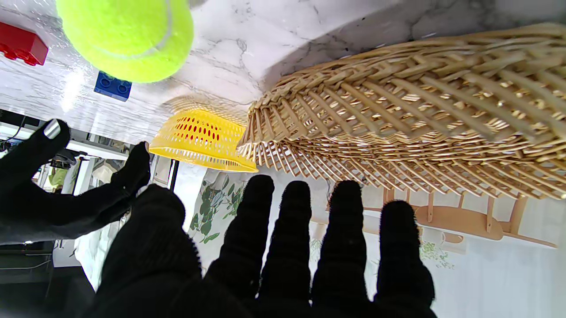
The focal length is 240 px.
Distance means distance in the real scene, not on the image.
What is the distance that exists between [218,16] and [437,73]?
13.9cm

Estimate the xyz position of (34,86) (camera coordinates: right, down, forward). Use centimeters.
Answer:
(-40.6, -13.8, 39.6)

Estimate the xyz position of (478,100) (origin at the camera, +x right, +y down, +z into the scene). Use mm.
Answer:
(92, -32, 110)

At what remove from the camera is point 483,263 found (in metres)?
0.533

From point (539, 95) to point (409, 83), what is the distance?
5.2 cm

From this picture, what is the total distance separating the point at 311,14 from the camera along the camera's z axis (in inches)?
5.83

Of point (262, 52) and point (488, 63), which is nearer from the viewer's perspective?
point (488, 63)

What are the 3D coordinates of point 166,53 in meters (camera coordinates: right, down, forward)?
(-0.060, -0.062, 0.129)

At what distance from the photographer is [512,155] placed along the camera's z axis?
0.226m

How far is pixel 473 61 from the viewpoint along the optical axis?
11.3 cm

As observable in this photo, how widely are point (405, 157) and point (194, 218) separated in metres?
1.041

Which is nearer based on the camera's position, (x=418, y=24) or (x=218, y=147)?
(x=418, y=24)

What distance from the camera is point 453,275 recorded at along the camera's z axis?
54.7cm

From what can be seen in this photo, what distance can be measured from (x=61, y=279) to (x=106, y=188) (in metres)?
5.415

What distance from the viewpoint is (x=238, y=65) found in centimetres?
22.2

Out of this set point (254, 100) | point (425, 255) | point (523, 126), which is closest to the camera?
point (523, 126)

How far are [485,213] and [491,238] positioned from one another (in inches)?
2.16

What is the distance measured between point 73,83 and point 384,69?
1.373ft

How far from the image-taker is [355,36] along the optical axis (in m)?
0.159

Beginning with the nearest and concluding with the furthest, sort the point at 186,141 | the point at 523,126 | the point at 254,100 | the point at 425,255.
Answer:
the point at 523,126
the point at 254,100
the point at 186,141
the point at 425,255

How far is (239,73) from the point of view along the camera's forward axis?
237 millimetres

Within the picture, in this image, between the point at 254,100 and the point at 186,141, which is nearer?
the point at 254,100

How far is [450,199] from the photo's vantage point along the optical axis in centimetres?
59.8
